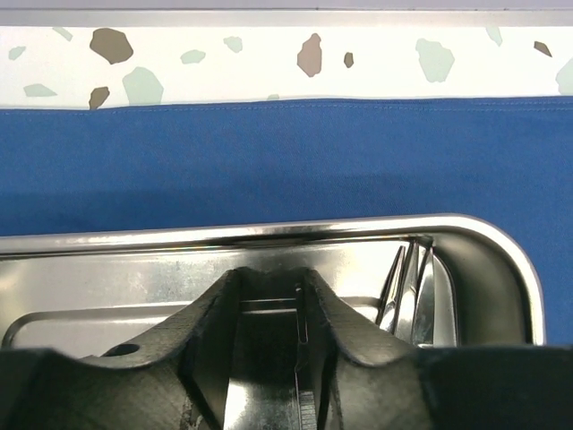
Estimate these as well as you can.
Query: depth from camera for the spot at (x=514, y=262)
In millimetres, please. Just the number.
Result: 108
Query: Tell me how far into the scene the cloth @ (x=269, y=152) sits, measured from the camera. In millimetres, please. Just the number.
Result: 153
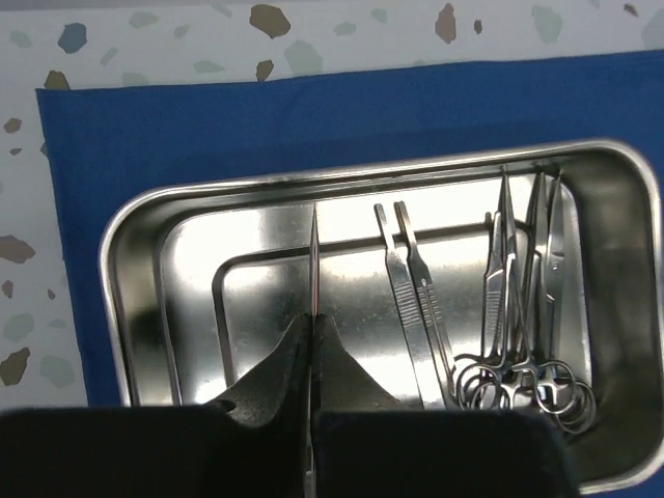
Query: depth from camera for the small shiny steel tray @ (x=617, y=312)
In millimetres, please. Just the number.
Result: 206
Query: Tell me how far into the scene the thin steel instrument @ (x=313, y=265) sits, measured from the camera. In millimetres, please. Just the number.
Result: 209
